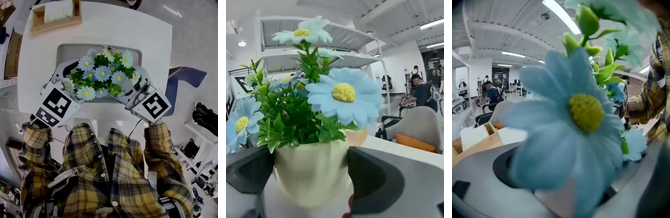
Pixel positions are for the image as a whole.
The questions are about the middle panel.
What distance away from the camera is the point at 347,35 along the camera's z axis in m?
1.507

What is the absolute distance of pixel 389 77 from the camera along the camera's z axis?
4584 millimetres

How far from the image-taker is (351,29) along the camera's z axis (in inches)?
51.61

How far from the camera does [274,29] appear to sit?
0.748 metres

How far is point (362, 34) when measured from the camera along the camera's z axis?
1.524 meters

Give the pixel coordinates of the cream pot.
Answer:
(310, 176)
